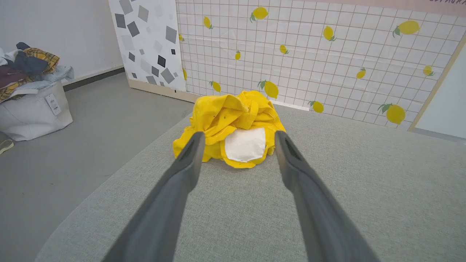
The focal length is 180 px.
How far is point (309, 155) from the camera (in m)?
0.30
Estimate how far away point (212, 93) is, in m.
1.09
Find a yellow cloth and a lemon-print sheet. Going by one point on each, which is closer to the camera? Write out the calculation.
Yellow cloth: at (225, 113), depth ≈ 26.0 cm
Lemon-print sheet: at (347, 59), depth ≈ 75.6 cm
Comparison: 26.0 < 75.6
Closer: yellow cloth
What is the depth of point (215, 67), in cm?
101.8
